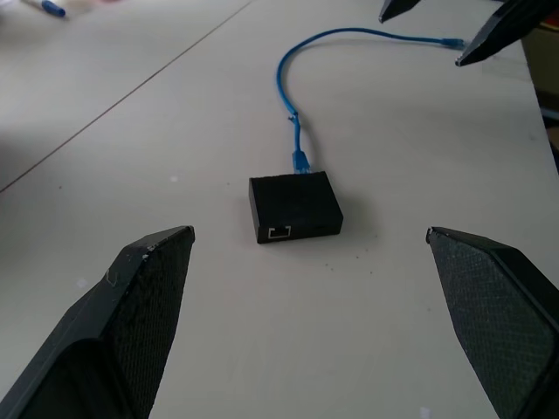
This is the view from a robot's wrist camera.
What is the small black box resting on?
The small black box is resting on a pale tabletop.
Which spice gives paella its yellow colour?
Saffron
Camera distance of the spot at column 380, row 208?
0.252 m
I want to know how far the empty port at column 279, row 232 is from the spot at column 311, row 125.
0.134 m
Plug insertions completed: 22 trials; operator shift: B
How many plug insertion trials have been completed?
22 trials
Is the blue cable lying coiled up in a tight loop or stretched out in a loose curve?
It is stretched out in a loose curve.
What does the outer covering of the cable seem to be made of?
It seems to be made of plastic.
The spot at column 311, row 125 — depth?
0.315 m
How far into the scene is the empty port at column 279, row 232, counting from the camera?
0.222 m
